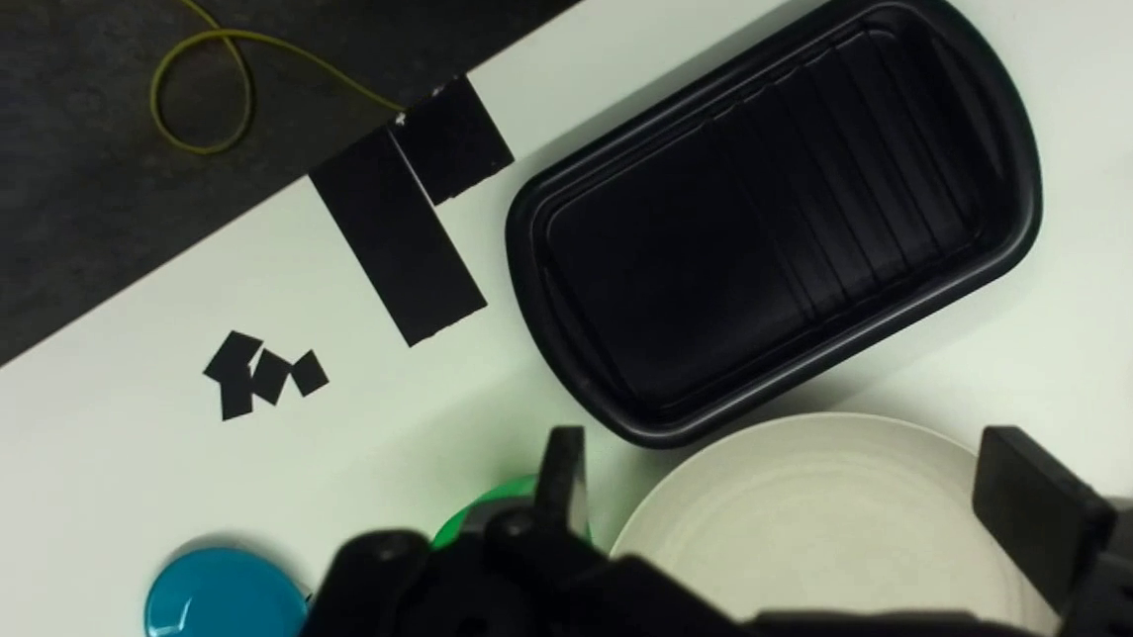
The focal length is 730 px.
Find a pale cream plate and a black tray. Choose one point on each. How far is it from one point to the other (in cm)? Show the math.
Pale cream plate: at (821, 525), depth ≈ 39.6 cm
Black tray: at (772, 209), depth ≈ 37.1 cm
Gap in the image plane ≈ 17.1 cm
Depth gap = 39.6 - 37.1 = 2.5 cm
Total distance = √(gap in the image plane² + depth gap²) = √(17.1² + 2.5²) = 17.3 cm
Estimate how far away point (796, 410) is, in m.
0.389
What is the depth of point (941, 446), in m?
0.362
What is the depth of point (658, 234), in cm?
37.5
